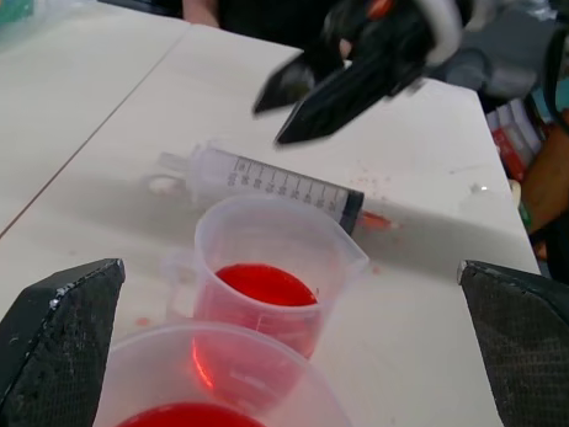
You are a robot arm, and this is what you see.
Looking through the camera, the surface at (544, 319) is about 3 inches away.
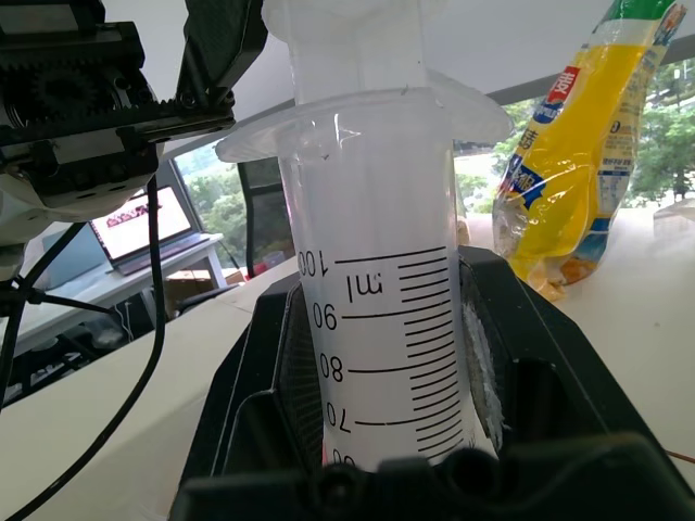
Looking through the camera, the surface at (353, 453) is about 3 inches away.
